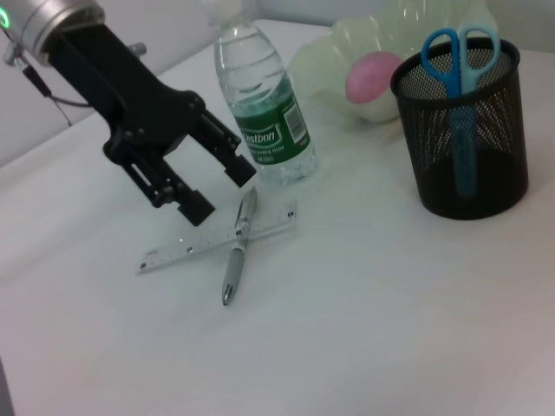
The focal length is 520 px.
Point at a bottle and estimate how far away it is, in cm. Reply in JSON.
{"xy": [264, 113], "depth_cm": 45.0}
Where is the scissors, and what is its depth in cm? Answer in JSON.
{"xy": [456, 60], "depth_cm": 36.6}
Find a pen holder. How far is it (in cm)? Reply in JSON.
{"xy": [473, 165], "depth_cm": 35.3}
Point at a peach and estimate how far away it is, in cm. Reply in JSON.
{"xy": [373, 76], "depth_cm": 49.7}
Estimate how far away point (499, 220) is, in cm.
37.2
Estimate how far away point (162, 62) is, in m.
0.907
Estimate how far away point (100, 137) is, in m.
0.772
